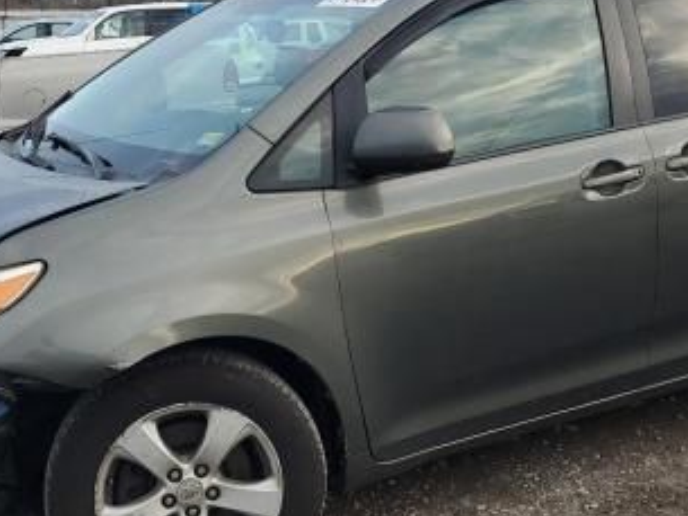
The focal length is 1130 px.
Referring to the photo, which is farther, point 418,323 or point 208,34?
point 208,34

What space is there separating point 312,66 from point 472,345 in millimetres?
955

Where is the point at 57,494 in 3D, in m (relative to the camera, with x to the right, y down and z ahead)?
(-0.73, 0.60, 2.93)

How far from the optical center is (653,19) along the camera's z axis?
147 inches

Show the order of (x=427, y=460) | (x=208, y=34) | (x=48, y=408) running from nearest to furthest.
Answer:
(x=48, y=408) < (x=427, y=460) < (x=208, y=34)

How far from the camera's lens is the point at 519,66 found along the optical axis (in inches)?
138

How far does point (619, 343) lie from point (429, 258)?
0.81 meters

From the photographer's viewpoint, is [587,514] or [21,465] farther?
[587,514]

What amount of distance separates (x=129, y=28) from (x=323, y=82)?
624 inches

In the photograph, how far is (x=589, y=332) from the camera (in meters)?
3.59

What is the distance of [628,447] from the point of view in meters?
4.09

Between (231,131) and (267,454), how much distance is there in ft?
3.02

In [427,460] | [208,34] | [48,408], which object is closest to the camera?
[48,408]

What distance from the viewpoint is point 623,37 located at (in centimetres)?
366

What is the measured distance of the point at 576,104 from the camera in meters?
3.57

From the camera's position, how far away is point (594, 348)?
362 cm

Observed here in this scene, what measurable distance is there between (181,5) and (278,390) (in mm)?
16731

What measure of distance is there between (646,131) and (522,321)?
767mm

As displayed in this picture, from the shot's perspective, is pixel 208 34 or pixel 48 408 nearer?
pixel 48 408

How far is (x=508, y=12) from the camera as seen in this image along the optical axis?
3.52 metres

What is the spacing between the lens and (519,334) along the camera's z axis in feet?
11.4

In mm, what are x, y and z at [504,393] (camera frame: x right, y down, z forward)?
(501, 422, 3498)

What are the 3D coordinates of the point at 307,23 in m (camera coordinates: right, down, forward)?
(-0.11, -0.74, 3.60)
